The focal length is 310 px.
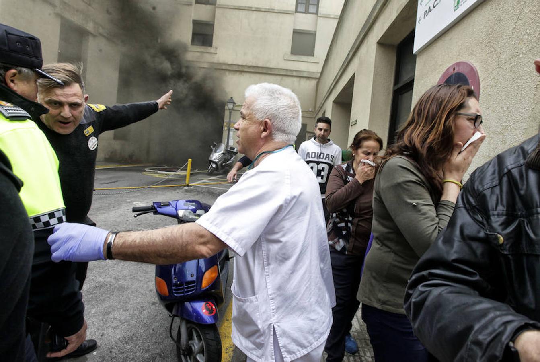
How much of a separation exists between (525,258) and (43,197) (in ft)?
4.66

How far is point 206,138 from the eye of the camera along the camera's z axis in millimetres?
19969

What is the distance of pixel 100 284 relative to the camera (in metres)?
3.22

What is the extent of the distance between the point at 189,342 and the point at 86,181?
1.37 meters

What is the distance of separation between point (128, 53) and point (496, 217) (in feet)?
66.4

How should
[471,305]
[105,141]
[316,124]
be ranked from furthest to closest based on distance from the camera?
1. [105,141]
2. [316,124]
3. [471,305]

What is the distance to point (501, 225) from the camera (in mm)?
694

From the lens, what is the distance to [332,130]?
35.6 ft

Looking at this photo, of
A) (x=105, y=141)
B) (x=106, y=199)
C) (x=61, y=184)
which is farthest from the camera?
(x=105, y=141)

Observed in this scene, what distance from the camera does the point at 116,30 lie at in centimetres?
1664

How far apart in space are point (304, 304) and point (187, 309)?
1147 millimetres

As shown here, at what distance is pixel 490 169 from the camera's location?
2.55ft

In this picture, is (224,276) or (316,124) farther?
(316,124)

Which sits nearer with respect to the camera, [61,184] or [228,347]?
[61,184]

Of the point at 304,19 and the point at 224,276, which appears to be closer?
the point at 224,276

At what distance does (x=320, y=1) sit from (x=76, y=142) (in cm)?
1993

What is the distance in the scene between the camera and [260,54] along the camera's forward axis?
18094mm

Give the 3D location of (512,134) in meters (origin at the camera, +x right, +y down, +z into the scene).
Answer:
(1.47, -0.28, 1.86)

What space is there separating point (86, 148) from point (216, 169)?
11.6 metres

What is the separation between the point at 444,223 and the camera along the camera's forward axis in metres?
1.17

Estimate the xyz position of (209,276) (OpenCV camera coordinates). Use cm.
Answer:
(-44, 69, 222)

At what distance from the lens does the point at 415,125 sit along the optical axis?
1377 millimetres

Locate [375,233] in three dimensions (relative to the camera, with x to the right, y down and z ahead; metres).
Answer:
(0.50, 0.25, 1.46)
